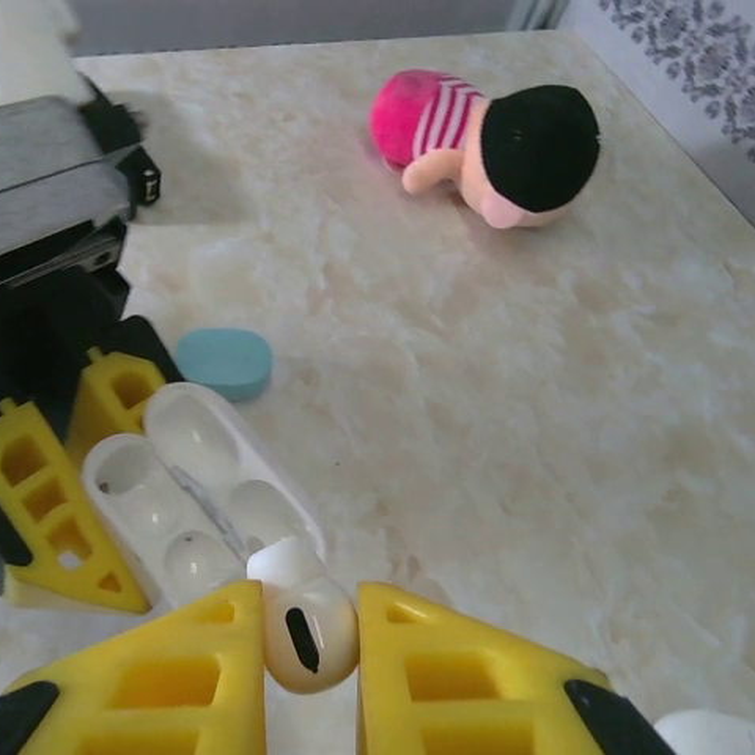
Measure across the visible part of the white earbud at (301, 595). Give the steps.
Physical size: about 2.3 cm
Edge pixels: (290, 539), (322, 691)
Apparent size = sqrt((322 - 290)^2 + (691 - 539)^2) = 155 px
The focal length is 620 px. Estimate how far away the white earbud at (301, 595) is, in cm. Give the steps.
Depth = focal length * physical size / apparent size = 620 * 2.3 / 155 = 9.2 cm
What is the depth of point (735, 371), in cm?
45.1
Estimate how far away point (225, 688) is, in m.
0.063
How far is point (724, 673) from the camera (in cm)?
33.5
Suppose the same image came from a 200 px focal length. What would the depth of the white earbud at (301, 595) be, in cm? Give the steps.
Depth = focal length * physical size / apparent size = 200 * 2.3 / 155 = 3.0 cm
